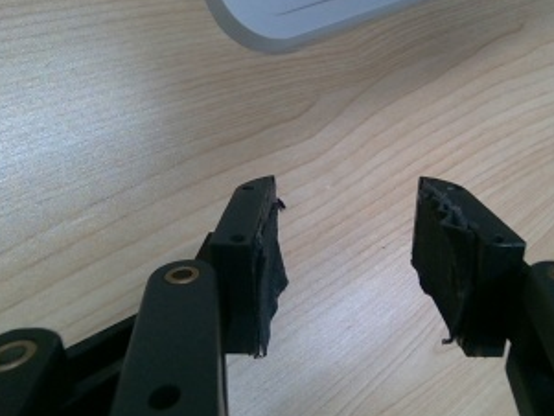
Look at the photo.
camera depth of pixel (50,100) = 13 centimeters
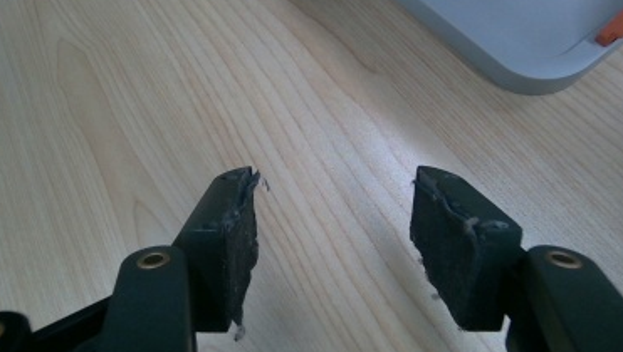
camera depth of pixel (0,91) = 22 centimeters
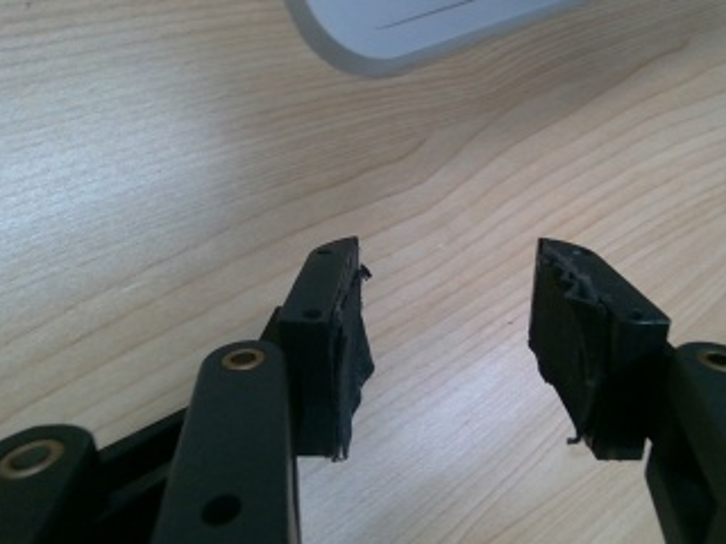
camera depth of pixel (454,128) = 17 centimeters
